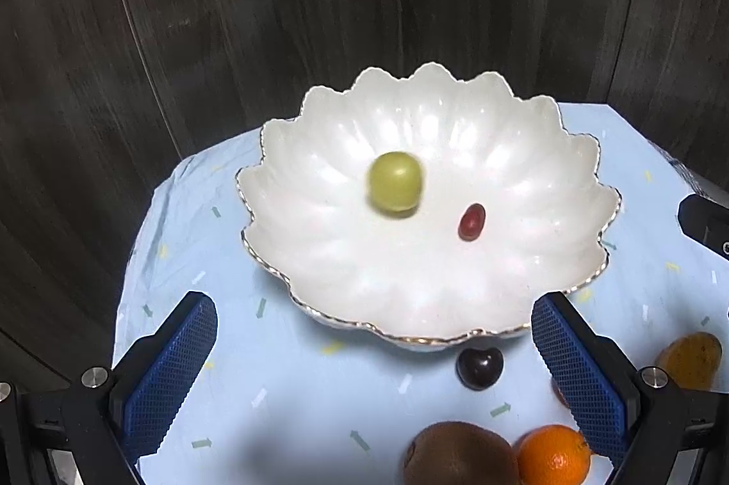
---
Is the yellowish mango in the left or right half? right
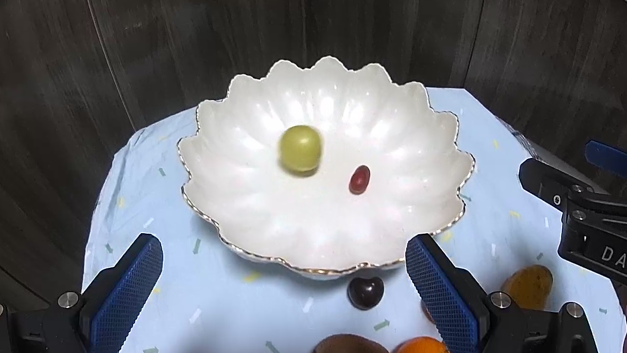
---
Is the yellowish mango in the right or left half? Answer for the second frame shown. right
